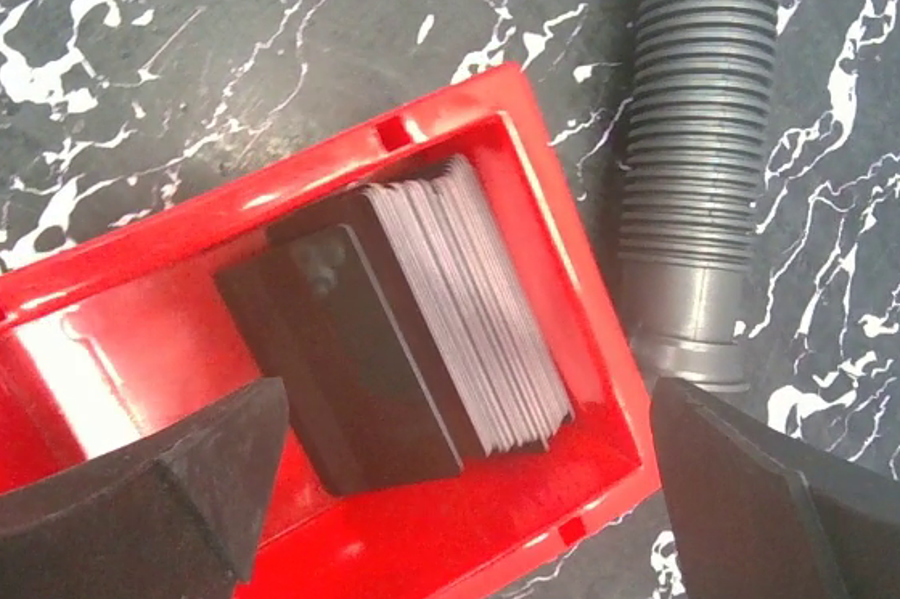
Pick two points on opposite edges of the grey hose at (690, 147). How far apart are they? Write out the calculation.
True span ≈ 4.4 cm
Edge pixels: (628, 143), (765, 153)
Span in pixels = √((765 - 628)² + (153 - 143)²) = 137 px
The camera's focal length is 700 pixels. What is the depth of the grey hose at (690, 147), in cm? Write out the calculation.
Distance = focal length · true span / span in pixels = 700 · 4.4 / 137 = 22.5 cm
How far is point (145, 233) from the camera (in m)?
0.140
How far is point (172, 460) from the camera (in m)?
0.095
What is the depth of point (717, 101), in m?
0.222
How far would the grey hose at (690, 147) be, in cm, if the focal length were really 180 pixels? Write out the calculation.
Distance = focal length · true span / span in pixels = 180 · 4.4 / 137 = 5.8 cm
